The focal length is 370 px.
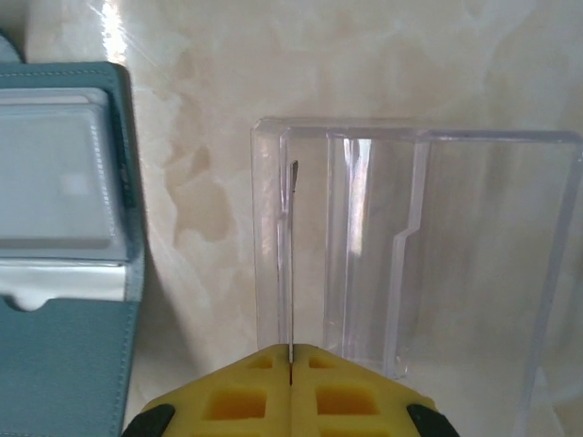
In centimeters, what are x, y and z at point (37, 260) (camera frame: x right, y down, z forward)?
(-11.2, 1.8, 16.1)

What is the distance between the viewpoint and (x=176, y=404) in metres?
0.063

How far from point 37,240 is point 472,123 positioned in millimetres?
181

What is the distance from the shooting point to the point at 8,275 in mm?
164

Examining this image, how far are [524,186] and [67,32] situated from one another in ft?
0.609

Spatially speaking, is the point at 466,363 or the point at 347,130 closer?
the point at 347,130

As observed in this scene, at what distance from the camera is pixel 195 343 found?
17.5 cm

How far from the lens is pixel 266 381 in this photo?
0.071 meters

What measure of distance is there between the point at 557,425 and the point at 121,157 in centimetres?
22.6

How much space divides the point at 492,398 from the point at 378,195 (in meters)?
0.110

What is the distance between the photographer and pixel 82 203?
14.9 cm

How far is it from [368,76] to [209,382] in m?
0.115

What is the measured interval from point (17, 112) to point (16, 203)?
3.7 centimetres

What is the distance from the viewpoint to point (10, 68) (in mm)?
144

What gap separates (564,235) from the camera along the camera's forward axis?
144 millimetres

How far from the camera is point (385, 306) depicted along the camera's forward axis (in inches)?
6.29

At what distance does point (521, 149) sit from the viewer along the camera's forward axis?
0.450 ft

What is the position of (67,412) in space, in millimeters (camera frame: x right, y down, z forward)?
(-92, 79, 148)

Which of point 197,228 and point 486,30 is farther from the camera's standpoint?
point 197,228

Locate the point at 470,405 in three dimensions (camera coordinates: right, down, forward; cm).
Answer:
(8.3, 8.7, 16.9)

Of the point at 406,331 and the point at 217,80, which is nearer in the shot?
the point at 217,80
